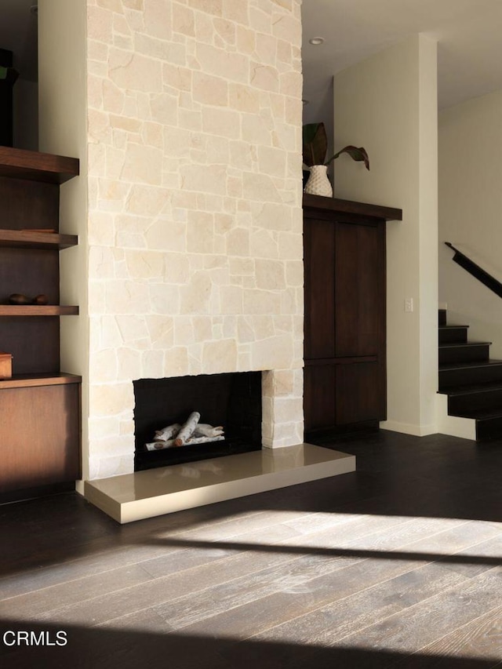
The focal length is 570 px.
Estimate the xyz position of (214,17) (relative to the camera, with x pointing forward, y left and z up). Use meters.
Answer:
(3.74, 0.24, 2.08)

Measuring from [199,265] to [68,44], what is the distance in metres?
1.56

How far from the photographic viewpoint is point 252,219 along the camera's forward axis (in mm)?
3930

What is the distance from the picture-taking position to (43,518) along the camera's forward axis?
9.63 feet

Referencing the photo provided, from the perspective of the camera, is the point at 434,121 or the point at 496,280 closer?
the point at 434,121

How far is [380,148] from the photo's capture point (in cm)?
525

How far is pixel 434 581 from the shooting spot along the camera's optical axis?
2236 mm

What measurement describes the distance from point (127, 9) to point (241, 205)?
1.34 metres

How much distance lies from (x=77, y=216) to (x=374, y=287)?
9.32ft

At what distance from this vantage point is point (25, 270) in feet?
11.6

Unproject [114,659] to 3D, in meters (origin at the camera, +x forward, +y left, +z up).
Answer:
(1.73, 0.42, -0.99)

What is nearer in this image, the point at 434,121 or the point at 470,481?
the point at 470,481

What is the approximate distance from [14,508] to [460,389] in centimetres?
393

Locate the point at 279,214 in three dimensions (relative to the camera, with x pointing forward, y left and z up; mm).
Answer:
(4078, -205, 858)

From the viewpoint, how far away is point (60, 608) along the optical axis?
2037 mm

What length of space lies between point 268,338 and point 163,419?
3.08ft

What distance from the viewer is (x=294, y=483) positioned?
11.6ft

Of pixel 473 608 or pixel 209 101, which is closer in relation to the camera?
pixel 473 608

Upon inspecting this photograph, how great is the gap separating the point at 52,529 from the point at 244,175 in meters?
2.49

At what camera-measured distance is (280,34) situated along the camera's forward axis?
4.08 m

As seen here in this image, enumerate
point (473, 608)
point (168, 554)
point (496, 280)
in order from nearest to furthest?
1. point (473, 608)
2. point (168, 554)
3. point (496, 280)

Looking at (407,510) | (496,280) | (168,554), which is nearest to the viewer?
(168,554)

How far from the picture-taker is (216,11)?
12.3 feet
